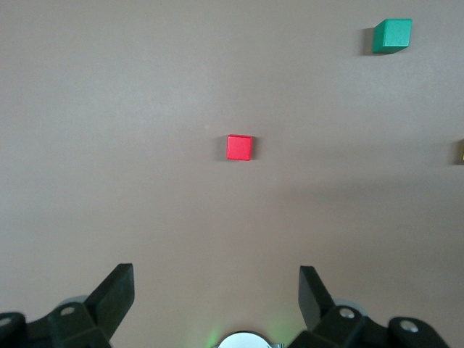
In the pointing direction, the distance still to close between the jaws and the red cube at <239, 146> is 43.6 centimeters.
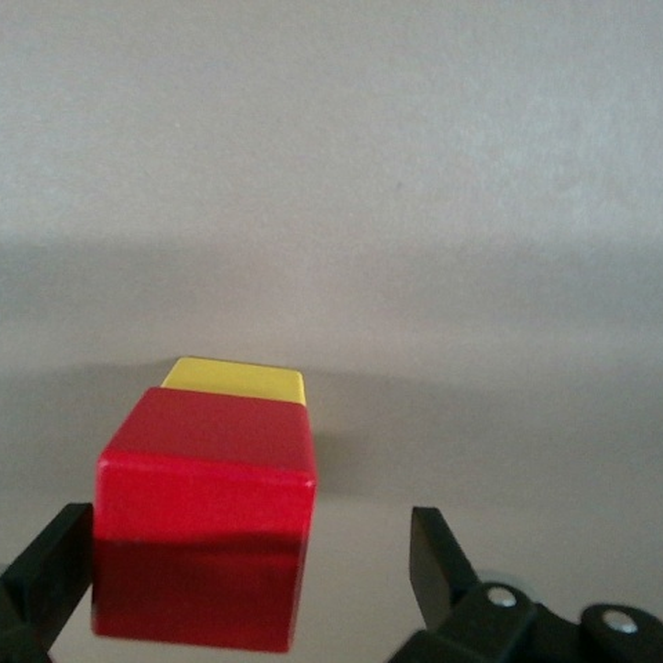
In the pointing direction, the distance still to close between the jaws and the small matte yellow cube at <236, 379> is 3.6 centimeters.
